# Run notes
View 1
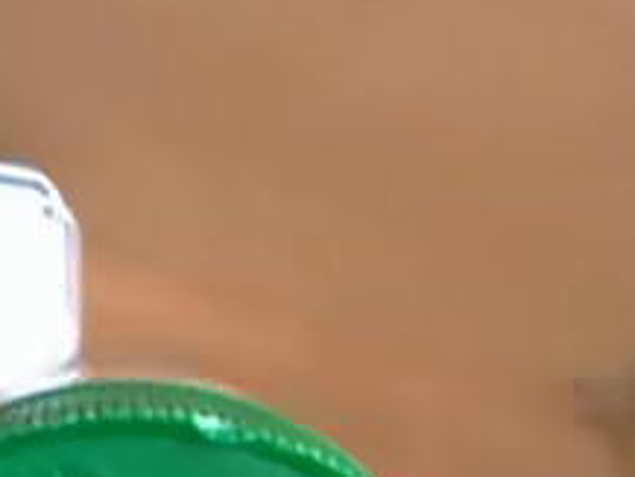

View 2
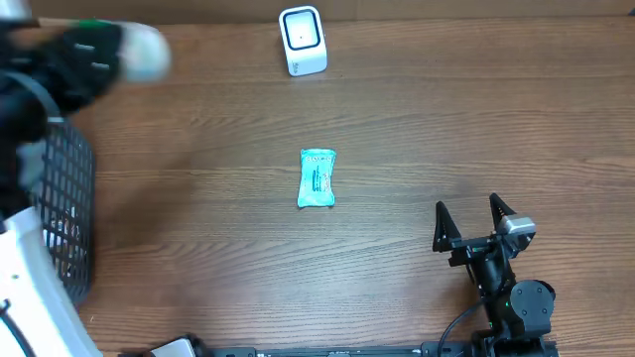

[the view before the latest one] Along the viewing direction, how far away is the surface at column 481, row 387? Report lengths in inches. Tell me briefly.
Its depth is about 43.4 in.
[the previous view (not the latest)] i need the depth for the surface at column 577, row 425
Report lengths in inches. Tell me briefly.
It's about 48.0 in away.
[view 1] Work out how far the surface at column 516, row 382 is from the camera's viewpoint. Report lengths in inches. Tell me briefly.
It's roughly 43.3 in from the lens.
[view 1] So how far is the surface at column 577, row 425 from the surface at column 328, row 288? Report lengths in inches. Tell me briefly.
Looks like 19.1 in.
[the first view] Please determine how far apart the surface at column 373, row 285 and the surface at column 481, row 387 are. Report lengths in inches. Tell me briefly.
Close to 11.0 in.
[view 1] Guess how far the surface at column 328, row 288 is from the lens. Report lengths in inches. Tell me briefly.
Roughly 34.6 in from the viewpoint.
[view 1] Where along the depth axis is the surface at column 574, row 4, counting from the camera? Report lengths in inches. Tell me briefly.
24.9 in, roughly.
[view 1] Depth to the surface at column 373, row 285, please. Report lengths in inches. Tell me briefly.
Roughly 34.8 in from the viewpoint.
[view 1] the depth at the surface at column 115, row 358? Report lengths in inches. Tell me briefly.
It's roughly 28.7 in from the lens.
